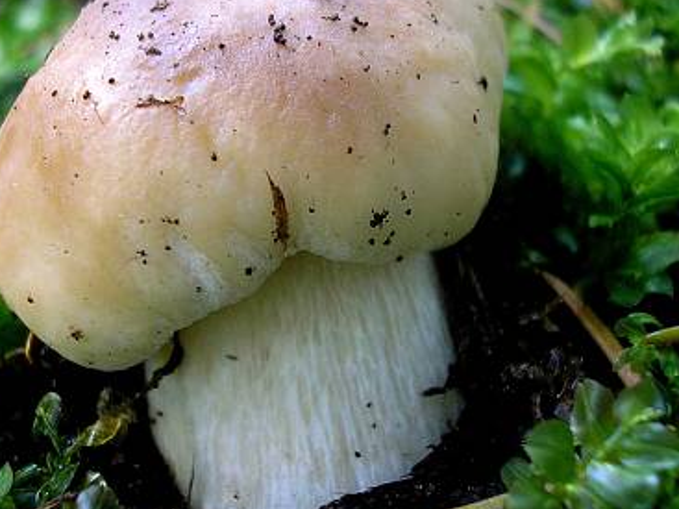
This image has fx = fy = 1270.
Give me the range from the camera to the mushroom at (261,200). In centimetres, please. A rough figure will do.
14 cm, roughly.

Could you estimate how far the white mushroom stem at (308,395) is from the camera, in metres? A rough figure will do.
About 0.16 m.

